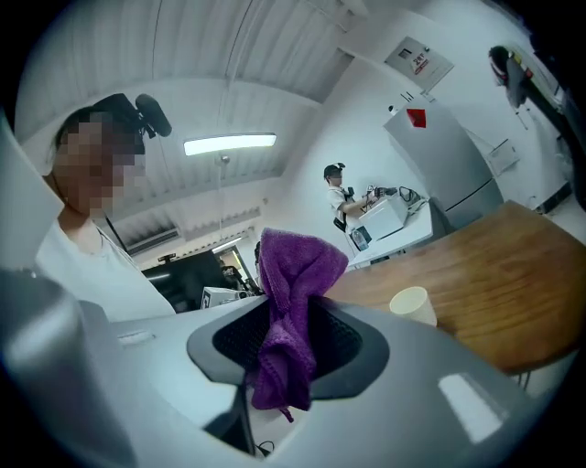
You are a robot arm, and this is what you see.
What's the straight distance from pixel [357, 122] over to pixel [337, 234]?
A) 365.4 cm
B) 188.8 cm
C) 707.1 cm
B
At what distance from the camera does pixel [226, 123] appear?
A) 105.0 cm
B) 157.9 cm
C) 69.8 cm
B
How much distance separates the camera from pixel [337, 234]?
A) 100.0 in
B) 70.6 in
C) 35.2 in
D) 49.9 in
A
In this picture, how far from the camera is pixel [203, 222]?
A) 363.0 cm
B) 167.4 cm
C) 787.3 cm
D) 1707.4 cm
A
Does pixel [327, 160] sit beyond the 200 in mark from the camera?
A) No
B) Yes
A
